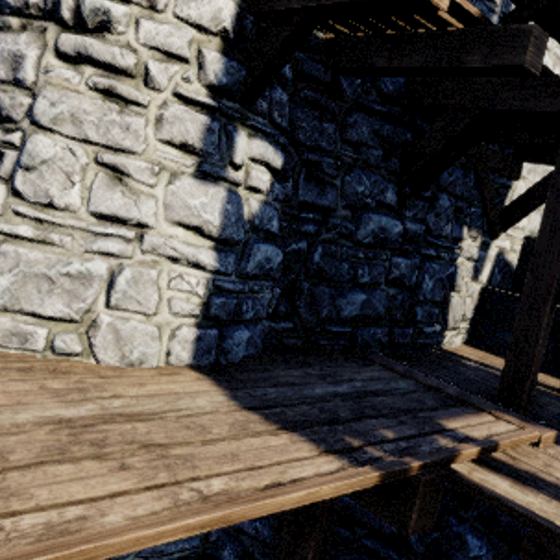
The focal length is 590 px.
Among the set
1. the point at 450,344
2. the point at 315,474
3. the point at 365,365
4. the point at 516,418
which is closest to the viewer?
the point at 315,474

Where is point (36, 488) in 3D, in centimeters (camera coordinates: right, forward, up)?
(-112, 302, -100)

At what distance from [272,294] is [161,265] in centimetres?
150

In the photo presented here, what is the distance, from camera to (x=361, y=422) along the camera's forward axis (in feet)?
15.3

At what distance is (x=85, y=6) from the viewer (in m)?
4.76

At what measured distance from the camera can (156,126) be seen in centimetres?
504

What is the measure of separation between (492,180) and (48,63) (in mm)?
6523

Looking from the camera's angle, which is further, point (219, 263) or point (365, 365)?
point (365, 365)

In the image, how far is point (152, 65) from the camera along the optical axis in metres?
4.90

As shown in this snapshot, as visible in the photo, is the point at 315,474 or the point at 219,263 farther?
the point at 219,263

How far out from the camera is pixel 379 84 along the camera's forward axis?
22.6 feet

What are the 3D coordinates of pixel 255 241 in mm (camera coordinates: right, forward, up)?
(-185, 5892, 367)

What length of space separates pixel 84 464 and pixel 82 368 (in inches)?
62.9

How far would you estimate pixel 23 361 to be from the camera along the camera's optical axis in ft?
15.7

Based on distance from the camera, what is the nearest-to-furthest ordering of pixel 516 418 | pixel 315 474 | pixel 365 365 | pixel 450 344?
pixel 315 474 → pixel 516 418 → pixel 365 365 → pixel 450 344

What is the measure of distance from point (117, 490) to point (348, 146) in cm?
477

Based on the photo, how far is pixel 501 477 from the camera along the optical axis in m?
4.21

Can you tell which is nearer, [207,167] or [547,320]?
[207,167]

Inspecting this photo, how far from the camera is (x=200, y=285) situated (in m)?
5.37

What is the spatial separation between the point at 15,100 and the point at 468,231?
630 cm

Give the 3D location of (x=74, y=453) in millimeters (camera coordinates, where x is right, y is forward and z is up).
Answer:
(-1077, 3447, -954)

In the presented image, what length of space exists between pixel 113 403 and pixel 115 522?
1.47 m

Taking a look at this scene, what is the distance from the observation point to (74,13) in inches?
191
